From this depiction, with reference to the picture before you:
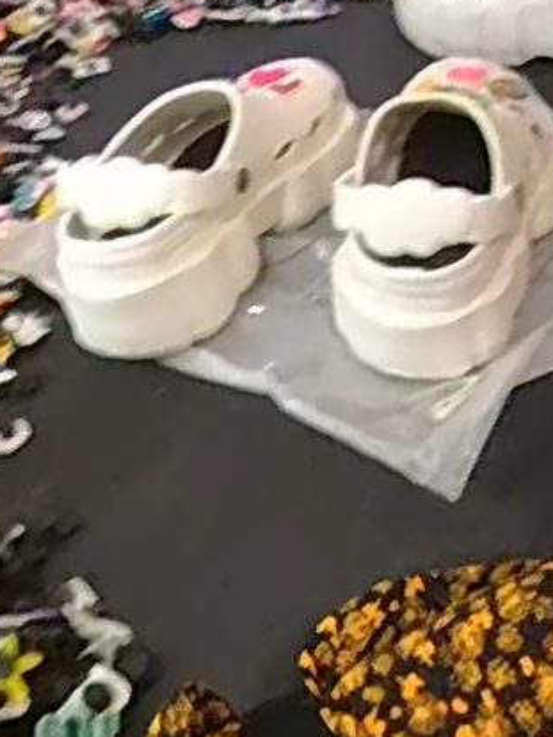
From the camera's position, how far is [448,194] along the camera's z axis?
508 mm

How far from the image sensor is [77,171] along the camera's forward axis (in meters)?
0.566

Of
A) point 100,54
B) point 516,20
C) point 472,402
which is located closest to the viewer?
point 472,402

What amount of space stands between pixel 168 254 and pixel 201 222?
26 millimetres

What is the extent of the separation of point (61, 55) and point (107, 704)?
0.688 meters

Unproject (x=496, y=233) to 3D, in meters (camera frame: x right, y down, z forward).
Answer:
(0.113, -0.070, 0.517)

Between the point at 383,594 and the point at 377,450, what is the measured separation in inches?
6.87

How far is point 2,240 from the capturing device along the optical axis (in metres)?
0.664

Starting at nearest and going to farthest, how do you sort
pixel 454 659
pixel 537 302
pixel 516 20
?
pixel 454 659
pixel 537 302
pixel 516 20

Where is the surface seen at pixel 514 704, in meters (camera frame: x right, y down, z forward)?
(0.062, 0.088, 0.270)

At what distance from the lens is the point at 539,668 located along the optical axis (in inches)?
10.73

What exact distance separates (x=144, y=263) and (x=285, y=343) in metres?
0.091

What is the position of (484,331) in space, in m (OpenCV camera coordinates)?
(0.109, -0.020, 0.532)

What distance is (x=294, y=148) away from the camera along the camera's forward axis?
0.624 meters

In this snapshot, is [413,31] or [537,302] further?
[413,31]

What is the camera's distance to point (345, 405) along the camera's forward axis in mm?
516

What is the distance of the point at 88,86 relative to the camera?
0.881 m

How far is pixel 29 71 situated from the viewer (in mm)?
915

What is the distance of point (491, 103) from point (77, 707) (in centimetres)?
41.9

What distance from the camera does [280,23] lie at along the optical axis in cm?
94.8

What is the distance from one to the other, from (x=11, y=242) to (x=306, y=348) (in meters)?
0.224

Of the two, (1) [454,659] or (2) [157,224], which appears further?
(2) [157,224]

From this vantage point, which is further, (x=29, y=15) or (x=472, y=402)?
(x=29, y=15)
